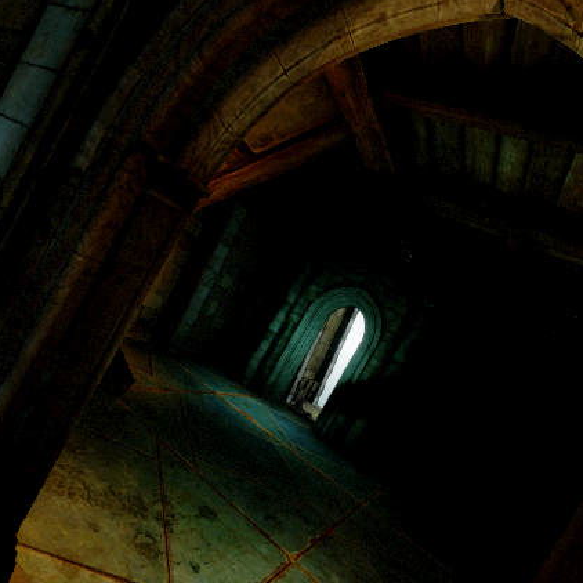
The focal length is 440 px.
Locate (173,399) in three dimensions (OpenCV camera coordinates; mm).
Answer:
(-2476, 2251, 8814)

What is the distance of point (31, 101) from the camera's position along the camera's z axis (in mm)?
2142

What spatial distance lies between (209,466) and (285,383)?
7.00 meters

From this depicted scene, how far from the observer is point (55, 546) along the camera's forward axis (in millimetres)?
3546

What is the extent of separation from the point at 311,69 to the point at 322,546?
6451 mm

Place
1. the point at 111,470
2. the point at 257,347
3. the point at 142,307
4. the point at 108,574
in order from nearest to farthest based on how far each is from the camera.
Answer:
the point at 108,574
the point at 111,470
the point at 142,307
the point at 257,347

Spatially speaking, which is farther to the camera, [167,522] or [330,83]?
[167,522]

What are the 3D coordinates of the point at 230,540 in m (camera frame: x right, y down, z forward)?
(-0.77, 3.03, 5.21)

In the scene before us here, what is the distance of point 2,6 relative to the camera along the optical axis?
294 centimetres

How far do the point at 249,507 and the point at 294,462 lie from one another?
3266 millimetres

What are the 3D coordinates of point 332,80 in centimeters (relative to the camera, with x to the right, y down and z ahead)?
(31, -176, 385)

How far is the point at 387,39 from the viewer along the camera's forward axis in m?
2.33

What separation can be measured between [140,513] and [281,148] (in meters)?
4.24

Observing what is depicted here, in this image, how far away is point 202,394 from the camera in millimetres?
10366

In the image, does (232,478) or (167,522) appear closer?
(167,522)

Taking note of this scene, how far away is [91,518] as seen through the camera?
13.6 feet

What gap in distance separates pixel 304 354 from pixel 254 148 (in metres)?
9.85

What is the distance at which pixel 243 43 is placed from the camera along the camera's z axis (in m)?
2.13

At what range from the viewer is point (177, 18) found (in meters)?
2.05

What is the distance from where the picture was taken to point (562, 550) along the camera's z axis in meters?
1.37

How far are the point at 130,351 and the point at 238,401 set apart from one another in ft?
10.4

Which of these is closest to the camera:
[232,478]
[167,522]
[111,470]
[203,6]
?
[203,6]

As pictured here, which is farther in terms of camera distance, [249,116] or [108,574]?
[108,574]
